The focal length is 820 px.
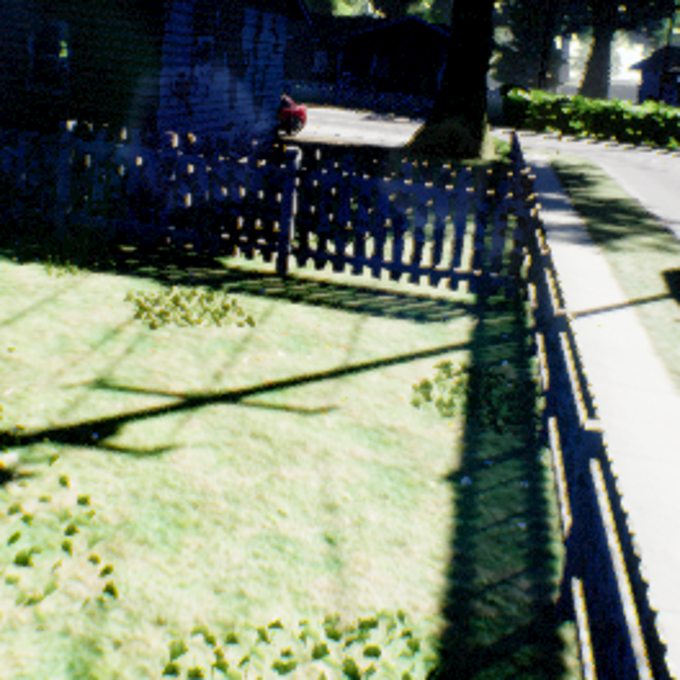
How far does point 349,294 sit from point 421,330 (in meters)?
1.60

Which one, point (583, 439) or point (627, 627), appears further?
point (583, 439)

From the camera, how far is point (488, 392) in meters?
9.13

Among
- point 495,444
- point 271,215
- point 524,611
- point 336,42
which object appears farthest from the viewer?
point 336,42

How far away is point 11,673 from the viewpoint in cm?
489

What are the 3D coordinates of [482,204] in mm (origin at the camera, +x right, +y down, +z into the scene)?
(2109, -2060, 12021)

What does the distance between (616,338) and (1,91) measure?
45.8ft

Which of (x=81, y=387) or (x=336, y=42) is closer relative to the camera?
(x=81, y=387)

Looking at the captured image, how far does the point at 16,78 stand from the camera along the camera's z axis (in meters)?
17.3

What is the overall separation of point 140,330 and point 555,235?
34.2 feet

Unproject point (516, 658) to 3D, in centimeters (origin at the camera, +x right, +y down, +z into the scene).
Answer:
(104, 179, 544)

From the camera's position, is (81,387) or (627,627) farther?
(81,387)

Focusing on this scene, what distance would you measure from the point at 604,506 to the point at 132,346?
19.5 ft

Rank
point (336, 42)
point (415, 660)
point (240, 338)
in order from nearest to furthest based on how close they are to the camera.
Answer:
point (415, 660), point (240, 338), point (336, 42)

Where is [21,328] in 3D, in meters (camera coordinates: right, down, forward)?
(-3.62, -0.21, 9.55)

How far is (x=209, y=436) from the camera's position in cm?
761

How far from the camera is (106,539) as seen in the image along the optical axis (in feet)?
19.9

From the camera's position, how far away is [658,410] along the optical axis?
898 cm

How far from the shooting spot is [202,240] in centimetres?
1295

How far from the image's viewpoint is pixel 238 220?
42.0 ft

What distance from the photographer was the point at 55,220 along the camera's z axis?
43.4 feet

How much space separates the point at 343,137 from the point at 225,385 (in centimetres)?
2651

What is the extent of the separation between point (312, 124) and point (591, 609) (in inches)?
1362
